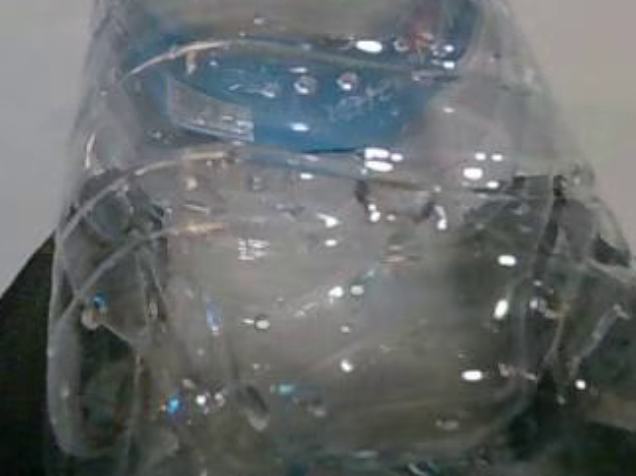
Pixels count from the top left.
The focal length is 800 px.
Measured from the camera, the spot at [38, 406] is 2.7in away.
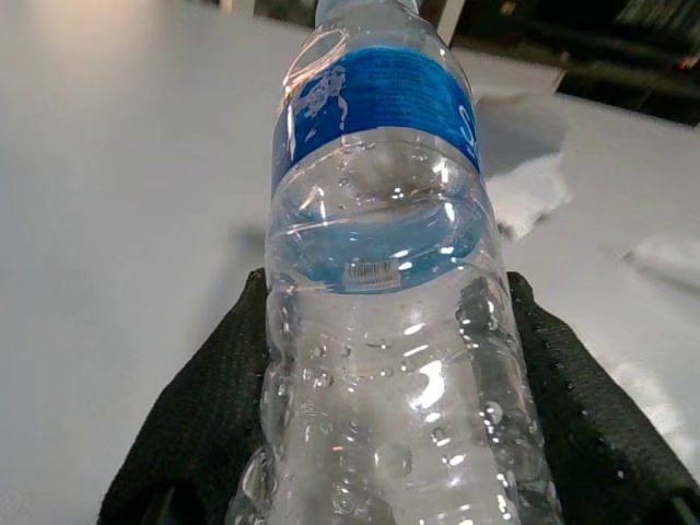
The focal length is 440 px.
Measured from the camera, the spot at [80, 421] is 5.3in away.
